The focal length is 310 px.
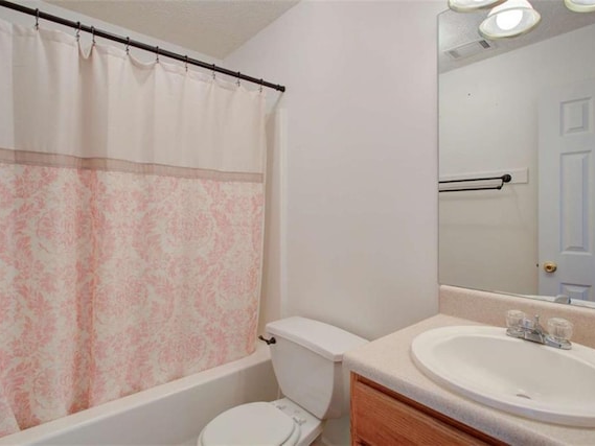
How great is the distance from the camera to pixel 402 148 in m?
1.26

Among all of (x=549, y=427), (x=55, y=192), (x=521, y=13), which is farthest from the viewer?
(x=55, y=192)

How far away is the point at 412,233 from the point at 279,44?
140 cm

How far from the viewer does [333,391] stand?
1.21 metres

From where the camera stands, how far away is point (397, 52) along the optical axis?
1.27m

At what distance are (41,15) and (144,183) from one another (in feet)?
2.35

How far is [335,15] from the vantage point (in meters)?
1.52

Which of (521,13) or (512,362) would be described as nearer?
(512,362)

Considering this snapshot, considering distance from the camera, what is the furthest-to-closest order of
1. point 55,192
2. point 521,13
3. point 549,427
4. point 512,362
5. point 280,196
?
point 280,196, point 55,192, point 521,13, point 512,362, point 549,427

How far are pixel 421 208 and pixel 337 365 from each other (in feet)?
2.24

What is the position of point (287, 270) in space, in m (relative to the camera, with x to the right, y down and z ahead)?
(-0.06, 0.28, 1.85)

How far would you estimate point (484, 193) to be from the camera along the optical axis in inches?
42.9

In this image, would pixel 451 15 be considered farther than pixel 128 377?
No

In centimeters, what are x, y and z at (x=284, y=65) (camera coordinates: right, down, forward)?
(-7, -93, 184)

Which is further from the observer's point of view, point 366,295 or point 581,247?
point 366,295

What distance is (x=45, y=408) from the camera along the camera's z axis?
1.25 meters

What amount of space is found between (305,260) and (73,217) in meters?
1.08

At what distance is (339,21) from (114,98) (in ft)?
3.59

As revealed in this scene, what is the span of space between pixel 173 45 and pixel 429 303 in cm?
229

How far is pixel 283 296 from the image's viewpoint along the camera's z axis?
1.86 metres

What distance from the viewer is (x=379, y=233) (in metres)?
1.34

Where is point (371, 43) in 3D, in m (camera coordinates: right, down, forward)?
(0.33, -0.79, 1.36)

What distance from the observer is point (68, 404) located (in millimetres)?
1307
